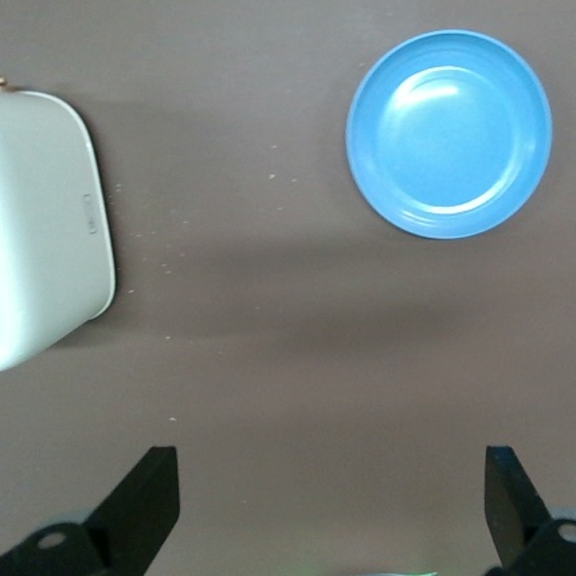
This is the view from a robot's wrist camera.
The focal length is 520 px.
### Describe the move, relative to the hand, that would put the fingertips at the blue plate seen at [447, 136]. Answer in cm.
9.1 right; 15.4 up; 37.2 forward

### What lateral correction lines the TCP up with the toaster seen at [23, 266] (cm)?
25.4 left

### tcp to the toaster seen at [23, 266] along the approach axis, how far
Answer in cm.
23.6

